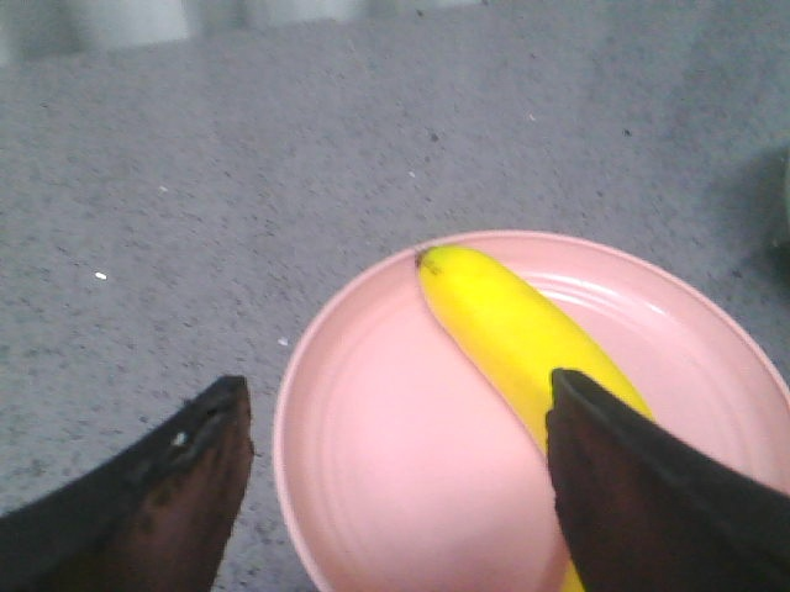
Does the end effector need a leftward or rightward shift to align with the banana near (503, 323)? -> right
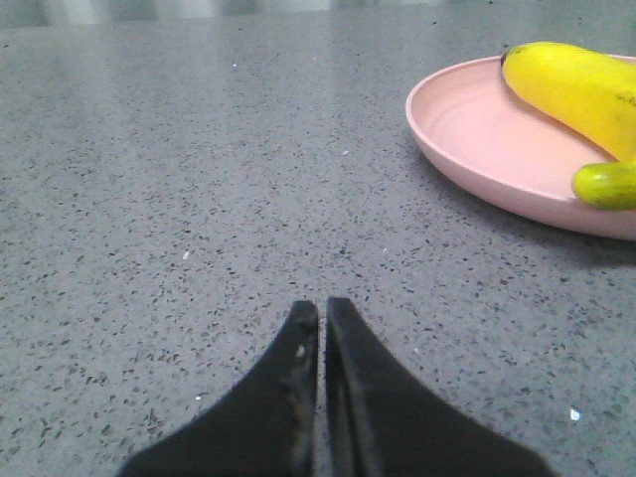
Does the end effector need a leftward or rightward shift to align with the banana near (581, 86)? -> right
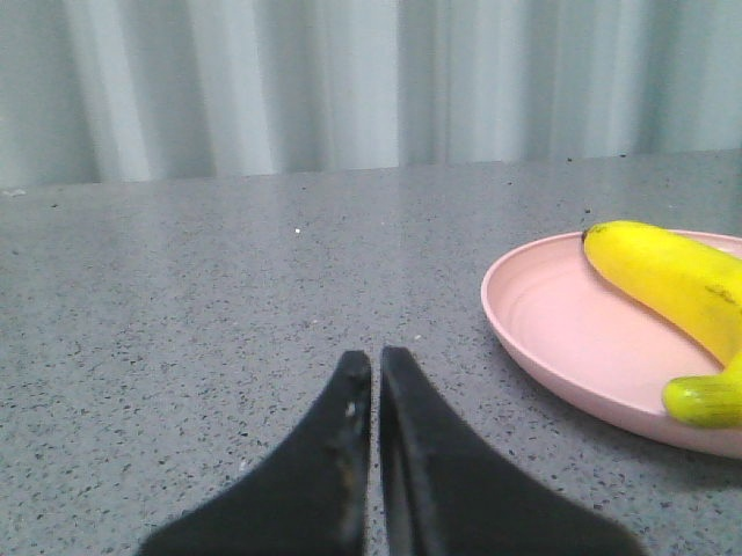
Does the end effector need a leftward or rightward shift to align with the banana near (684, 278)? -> right
